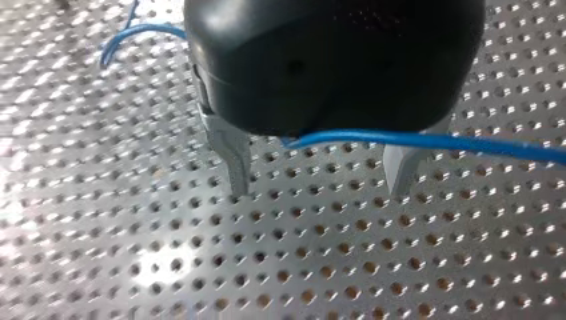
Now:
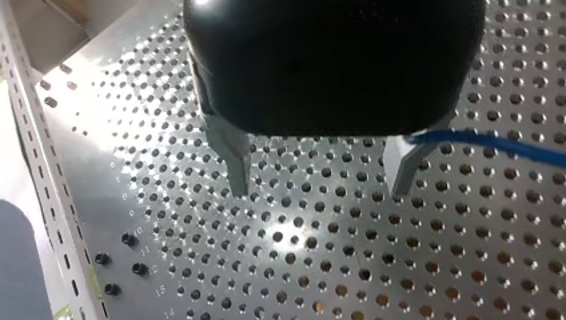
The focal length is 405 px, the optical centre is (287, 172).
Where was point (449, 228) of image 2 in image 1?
[308, 212]
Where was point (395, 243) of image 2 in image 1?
[261, 241]
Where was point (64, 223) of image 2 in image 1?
out of view
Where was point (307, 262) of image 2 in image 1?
[173, 289]
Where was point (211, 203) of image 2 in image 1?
[40, 255]
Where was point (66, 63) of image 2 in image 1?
out of view
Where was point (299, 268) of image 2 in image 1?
[166, 299]
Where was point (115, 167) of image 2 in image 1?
out of view
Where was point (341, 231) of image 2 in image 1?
[203, 245]
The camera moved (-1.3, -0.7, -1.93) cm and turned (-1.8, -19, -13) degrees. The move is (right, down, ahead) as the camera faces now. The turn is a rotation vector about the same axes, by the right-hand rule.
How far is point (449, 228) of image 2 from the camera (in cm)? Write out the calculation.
Same point in image 1: (308, 212)
Lens distortion: small
With the camera's turn undone = (308, 212) rotated by (1.8, 19, 13) degrees = (440, 222)
Parallax in x = 440 - 449 = -9 px, too small to triangulate
Depth ≈ 27.6 cm
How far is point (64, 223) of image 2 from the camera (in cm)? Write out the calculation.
Same point in image 1: out of view, so can't triangulate
Depth ≈ 70.2 cm
